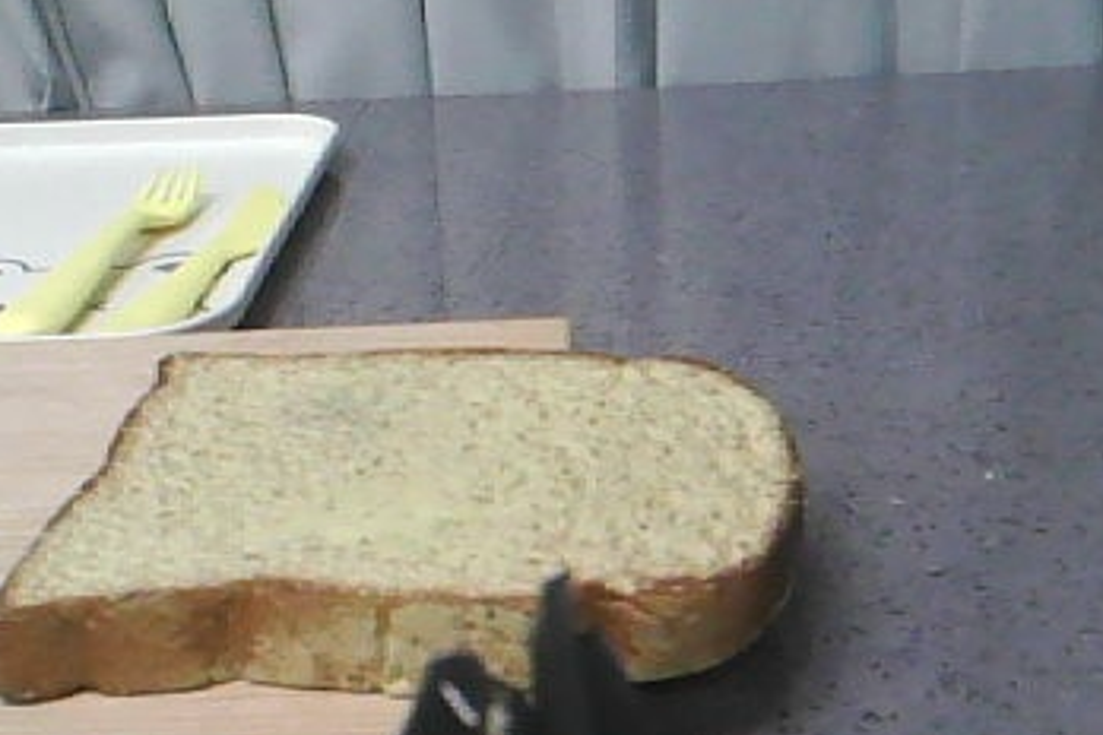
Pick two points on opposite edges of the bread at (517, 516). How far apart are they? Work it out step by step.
Real size ≈ 14.1 cm
Opposite edges: (42, 529), (802, 509)
Size in the image = √((802 − 42)² + (529 − 509)²) = 760 px
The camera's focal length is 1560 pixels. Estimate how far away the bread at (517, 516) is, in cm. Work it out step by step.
Distance = focal length × real size / size in the image = 1560 × 14.1 / 760 = 28.9 cm
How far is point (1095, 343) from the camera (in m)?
0.436
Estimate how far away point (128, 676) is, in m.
0.271
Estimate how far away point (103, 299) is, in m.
0.505
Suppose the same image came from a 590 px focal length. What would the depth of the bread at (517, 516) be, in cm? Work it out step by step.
Distance = focal length × real size / size in the image = 590 × 14.1 / 760 = 10.9 cm
